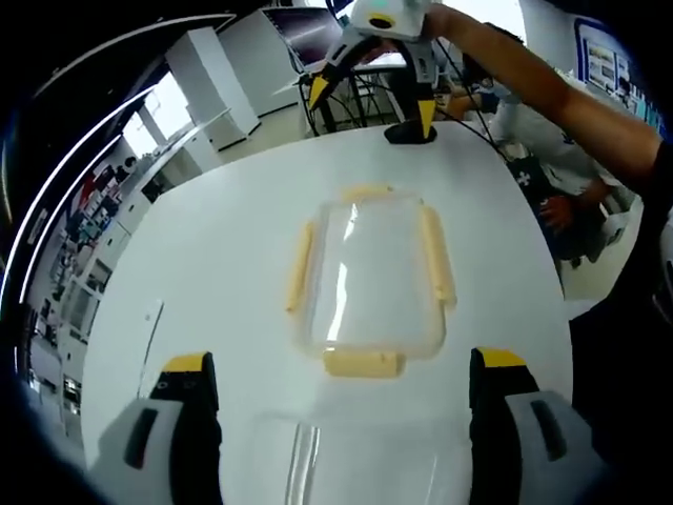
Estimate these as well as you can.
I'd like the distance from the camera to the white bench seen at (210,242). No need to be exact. 349 mm
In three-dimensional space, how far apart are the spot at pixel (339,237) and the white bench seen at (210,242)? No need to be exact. 247 mm
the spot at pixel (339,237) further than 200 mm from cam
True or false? true
